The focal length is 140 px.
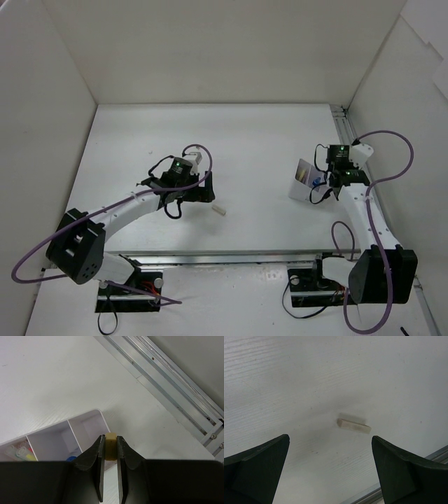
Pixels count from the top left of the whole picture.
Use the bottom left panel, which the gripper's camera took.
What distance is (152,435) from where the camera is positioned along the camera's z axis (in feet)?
0.94

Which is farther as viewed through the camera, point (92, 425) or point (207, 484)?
point (92, 425)

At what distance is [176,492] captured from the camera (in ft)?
0.10

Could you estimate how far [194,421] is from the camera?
30.8 centimetres

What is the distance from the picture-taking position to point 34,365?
11.39 inches

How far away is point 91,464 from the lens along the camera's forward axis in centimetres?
7.3

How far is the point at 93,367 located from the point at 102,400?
0.07 m

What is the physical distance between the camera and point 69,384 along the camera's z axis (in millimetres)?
288

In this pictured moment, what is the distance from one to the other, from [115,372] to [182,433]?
0.621ft

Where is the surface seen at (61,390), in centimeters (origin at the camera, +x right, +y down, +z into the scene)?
(-10.2, -6.1, 28.8)

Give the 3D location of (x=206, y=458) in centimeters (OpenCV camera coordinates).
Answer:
(20.1, 8.1, 28.5)

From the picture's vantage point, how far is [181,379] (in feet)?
1.05

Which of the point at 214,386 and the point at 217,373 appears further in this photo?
the point at 214,386

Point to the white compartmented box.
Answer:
[84,415]

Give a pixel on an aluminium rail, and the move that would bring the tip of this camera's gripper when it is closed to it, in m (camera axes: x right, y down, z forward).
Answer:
(168, 388), offset (0.130, -0.090, 0.161)

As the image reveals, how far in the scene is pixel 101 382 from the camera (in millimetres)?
289

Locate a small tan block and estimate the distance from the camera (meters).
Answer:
[111,445], 0.127 meters

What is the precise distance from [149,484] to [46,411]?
11.47 inches

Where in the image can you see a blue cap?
(71, 458)

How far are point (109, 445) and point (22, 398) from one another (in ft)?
0.83
